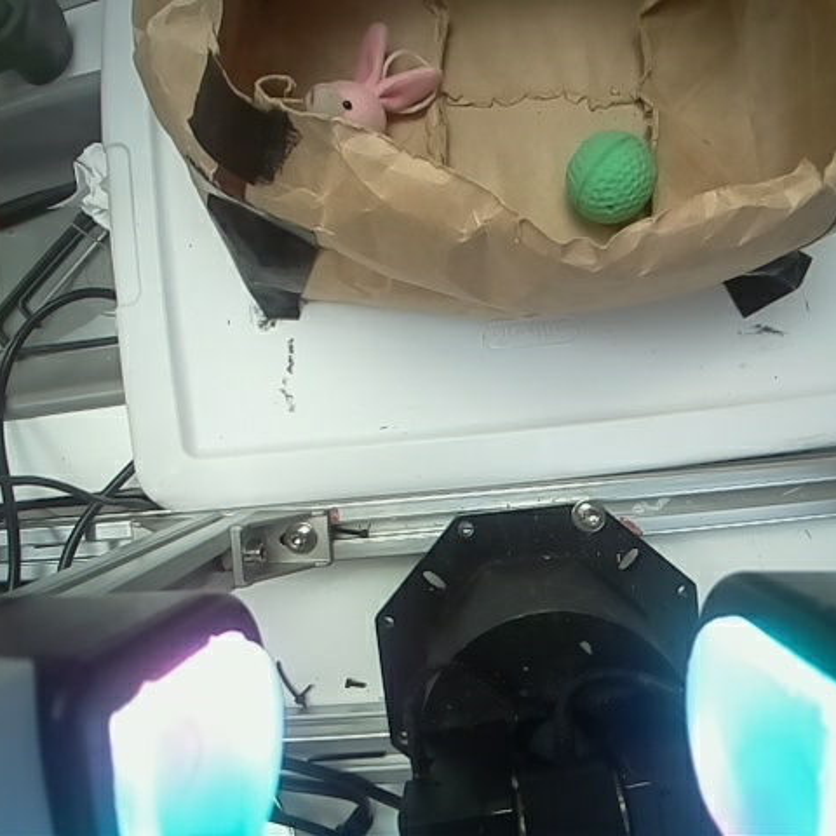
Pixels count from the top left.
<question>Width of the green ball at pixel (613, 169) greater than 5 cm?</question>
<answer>no</answer>
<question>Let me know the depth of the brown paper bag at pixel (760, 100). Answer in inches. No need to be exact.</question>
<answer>That's 11 in.</answer>
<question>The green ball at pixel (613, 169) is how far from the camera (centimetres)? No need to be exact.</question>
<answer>Looks like 25 cm.</answer>
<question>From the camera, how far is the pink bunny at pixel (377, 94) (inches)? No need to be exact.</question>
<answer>Close to 10 in.</answer>
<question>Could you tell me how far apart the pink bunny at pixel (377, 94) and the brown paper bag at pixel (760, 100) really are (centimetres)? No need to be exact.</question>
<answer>I get 19 cm.</answer>
